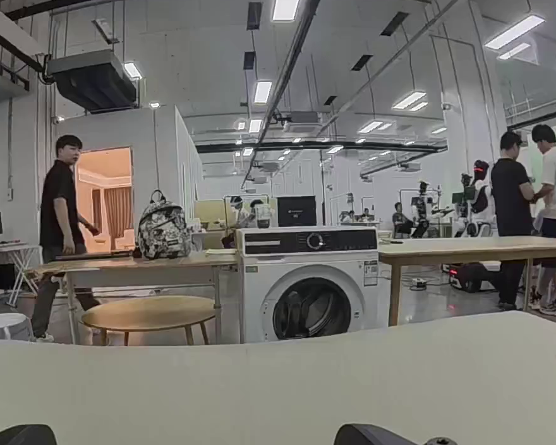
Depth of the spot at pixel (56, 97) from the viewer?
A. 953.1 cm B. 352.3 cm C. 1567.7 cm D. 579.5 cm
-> D. 579.5 cm
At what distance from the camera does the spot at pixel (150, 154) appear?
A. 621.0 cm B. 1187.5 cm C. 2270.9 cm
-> A. 621.0 cm
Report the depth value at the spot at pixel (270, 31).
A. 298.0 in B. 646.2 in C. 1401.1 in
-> A. 298.0 in
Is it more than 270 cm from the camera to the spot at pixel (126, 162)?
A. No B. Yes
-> B. Yes
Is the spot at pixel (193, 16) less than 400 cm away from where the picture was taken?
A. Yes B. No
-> B. No
